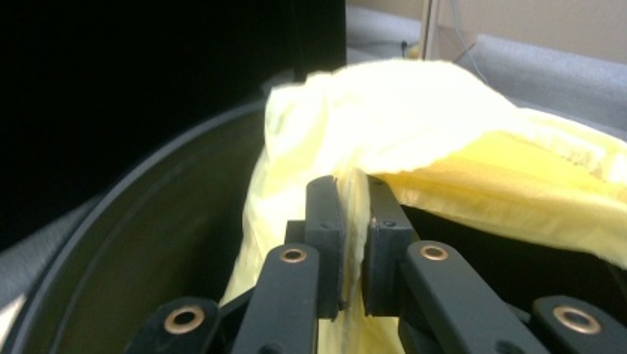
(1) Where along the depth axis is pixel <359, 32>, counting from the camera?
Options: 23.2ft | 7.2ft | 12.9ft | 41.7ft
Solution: 7.2ft
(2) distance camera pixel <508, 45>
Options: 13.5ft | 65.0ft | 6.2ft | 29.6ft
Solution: 6.2ft
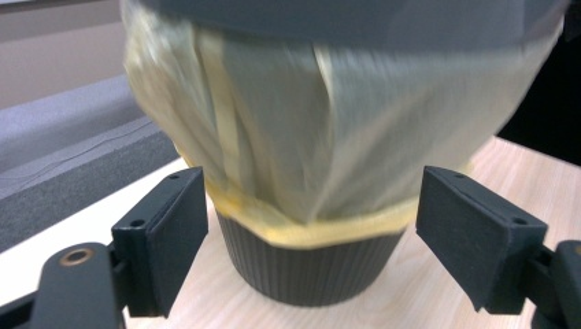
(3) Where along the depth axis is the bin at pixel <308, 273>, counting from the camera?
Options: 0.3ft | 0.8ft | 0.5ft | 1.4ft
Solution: 0.8ft
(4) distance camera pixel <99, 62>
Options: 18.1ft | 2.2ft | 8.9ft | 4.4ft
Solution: 4.4ft
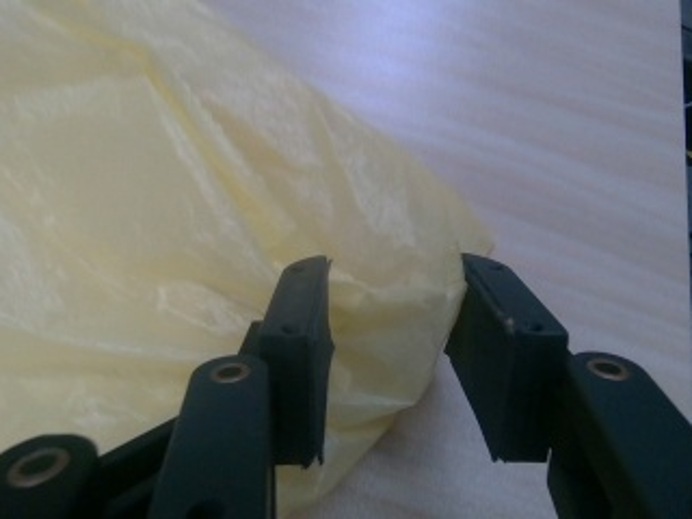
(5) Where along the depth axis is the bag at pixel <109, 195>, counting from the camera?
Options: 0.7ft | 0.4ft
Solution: 0.4ft
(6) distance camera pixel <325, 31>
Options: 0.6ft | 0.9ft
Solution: 0.6ft
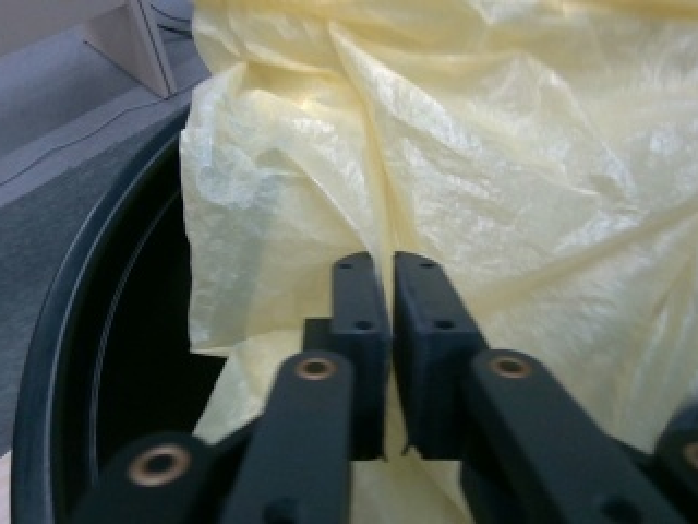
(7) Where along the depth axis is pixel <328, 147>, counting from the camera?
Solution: 0.4ft.
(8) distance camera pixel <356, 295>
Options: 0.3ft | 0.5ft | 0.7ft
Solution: 0.3ft
